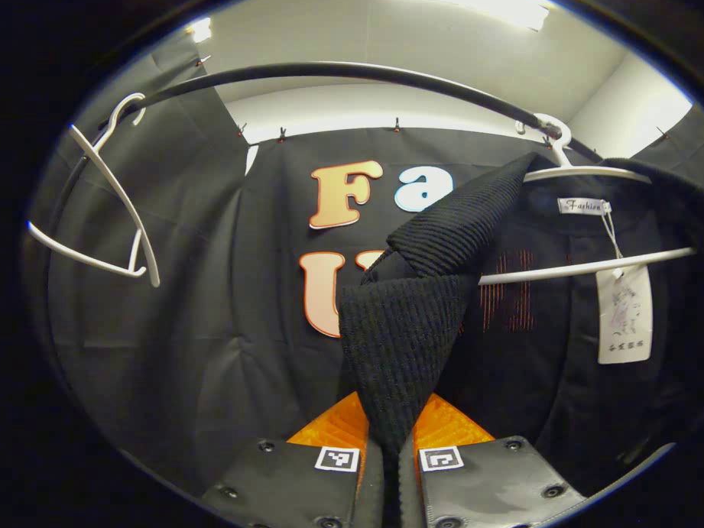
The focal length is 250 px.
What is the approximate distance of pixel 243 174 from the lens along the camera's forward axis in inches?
38.74

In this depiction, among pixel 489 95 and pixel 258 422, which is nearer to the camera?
pixel 489 95

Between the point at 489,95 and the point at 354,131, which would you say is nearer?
the point at 489,95

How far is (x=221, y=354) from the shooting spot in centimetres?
70.0

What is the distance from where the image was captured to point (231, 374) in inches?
27.27

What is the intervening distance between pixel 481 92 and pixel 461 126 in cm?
128.1

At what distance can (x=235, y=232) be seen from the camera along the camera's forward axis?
0.889 meters

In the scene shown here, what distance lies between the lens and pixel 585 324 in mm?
121

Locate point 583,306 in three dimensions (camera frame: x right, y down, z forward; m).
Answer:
(0.181, 0.038, 0.125)

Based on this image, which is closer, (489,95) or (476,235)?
(476,235)

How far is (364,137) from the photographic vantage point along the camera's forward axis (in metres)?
1.007

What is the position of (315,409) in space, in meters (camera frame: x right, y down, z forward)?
(-0.150, 0.562, 0.701)

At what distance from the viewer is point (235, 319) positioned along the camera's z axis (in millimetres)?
791

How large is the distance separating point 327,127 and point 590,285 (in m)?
1.376

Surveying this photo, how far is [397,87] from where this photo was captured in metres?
1.533

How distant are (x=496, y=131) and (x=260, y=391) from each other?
168.8 centimetres

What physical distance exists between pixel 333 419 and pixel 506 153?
1.198 m

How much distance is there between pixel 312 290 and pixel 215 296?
1.150 feet

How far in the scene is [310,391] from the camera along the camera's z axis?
72.8 centimetres

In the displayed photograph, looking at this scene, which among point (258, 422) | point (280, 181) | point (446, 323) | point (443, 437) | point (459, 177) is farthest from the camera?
point (280, 181)

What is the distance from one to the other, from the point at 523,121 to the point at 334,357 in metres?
0.801

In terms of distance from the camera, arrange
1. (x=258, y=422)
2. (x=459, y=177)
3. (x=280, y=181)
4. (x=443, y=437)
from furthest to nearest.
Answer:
1. (x=280, y=181)
2. (x=459, y=177)
3. (x=258, y=422)
4. (x=443, y=437)

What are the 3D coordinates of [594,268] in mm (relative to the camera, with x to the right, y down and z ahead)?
(178, 2, 114)
